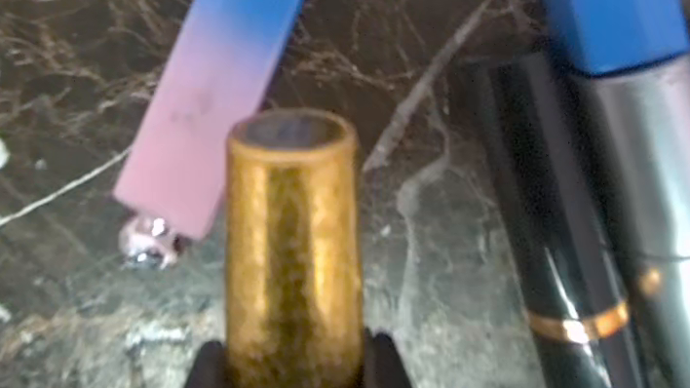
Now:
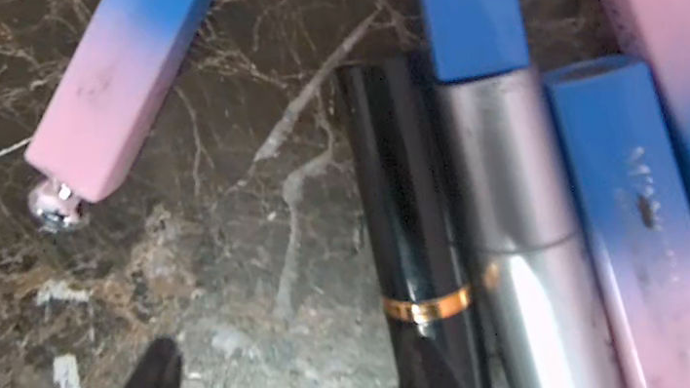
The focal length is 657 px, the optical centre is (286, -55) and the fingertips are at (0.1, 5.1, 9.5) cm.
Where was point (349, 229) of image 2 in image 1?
[473, 237]
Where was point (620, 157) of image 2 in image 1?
out of view
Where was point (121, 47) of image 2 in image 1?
[219, 62]
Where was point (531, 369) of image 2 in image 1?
out of view
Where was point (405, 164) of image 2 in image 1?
[550, 168]
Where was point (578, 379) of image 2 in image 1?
out of view
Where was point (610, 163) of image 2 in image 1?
out of view
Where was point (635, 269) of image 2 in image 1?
out of view
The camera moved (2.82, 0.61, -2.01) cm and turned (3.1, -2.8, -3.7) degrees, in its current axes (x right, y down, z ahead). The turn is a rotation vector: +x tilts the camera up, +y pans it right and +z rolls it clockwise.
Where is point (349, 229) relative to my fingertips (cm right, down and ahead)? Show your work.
In image 1: (473, 237)
Lens distortion: small
Corrected for the turn = (473, 237) rotated by (-3.1, 2.8, 3.7) degrees = (492, 299)
Disparity in x = 492 − 349 = 143 px
Pixels from centre = 492 − 286 = 206 px
Depth = (focal length × move right − pixels from centre × move ahead) / disparity = (657 × 2.82 − 206 × (-2.01)) / 143 = (1852.74 − (-414.06)) / 143 = 2266.8 / 143 = 15.9 cm
Right of the camera ≈ 1.5 cm
Down from the camera ≈ 6.4 cm
Offset = (right, down, depth) − fingertips = (1.5, 6.4, 15.9) − (0.1, 5.1, 9.5) = (1.4, 1.3, 6.4) cm
Would closing now pinch that exact spot? no
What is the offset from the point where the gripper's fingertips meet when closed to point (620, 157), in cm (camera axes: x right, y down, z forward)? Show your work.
In image 1: out of view, so can't triangulate
Estimated depth ≈ 13.2 cm
Right of the camera ≈ 6.7 cm
Down from the camera ≈ 4.0 cm
Offset = (right, down, depth) − fingertips = (6.7, 4.0, 13.2) − (0.1, 5.1, 9.5) = (6.6, -1.1, 3.7) cm
Would closing now pinch that exact spot? no
